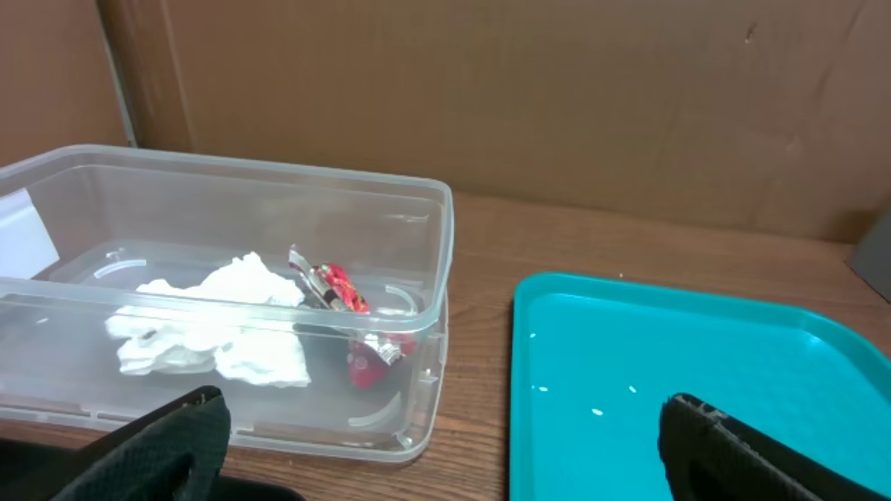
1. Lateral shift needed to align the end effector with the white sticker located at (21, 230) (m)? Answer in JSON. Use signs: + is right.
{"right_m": -0.31}
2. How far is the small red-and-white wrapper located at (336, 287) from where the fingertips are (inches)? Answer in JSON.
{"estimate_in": 10}
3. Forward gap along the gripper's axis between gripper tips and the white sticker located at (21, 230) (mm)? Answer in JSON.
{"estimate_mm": 222}
